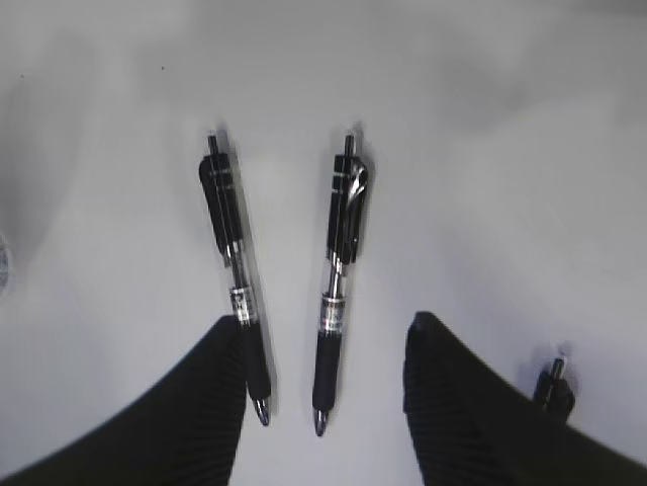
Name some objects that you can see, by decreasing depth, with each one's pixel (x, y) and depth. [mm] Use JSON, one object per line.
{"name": "black pen", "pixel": [215, 175], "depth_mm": 238}
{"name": "black pen", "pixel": [350, 181], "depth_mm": 221}

